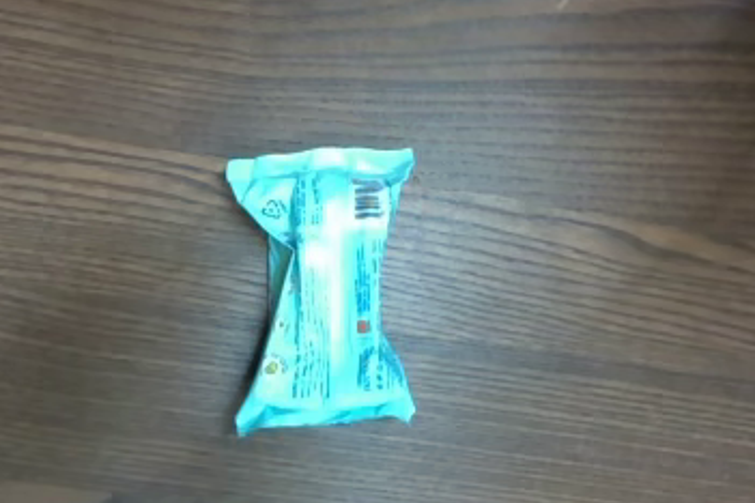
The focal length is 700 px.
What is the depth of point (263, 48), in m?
0.331
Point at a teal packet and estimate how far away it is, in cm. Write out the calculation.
Position in the image: (321, 194)
Edge pixels: (319, 149), (329, 424)
Size in pixels = sqrt((329 - 319)^2 + (424 - 149)^2) = 275 px
Real size ≈ 12.4 cm
Depth = focal length * real size / size in pixels = 700 * 12.4 / 275 = 31.6 cm
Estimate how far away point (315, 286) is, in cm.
30.2
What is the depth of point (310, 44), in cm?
33.4
